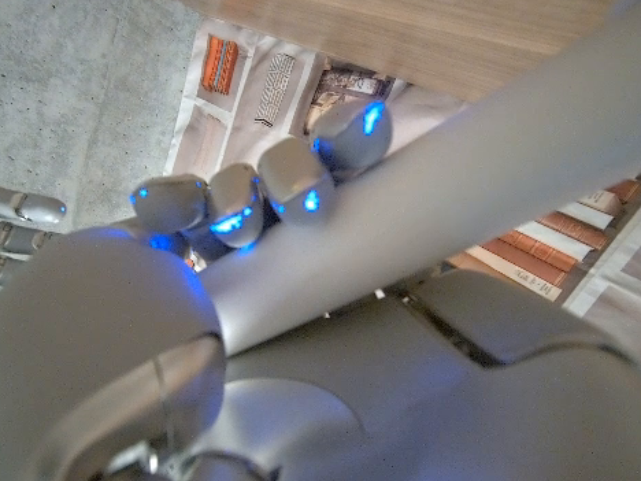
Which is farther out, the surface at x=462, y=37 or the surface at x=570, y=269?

The surface at x=570, y=269.

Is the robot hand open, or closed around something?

Closed around something

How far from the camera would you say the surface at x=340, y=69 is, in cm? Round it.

Approx. 56 centimetres.

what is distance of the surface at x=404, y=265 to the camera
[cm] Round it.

Approx. 8 centimetres.

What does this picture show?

A grey robotic hand grips a smooth grey tube-like object, with printed pages, a wooden surface and a concrete-like floor behind it.

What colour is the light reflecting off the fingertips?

Bright blue

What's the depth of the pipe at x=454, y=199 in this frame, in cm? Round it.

Approx. 8 centimetres.

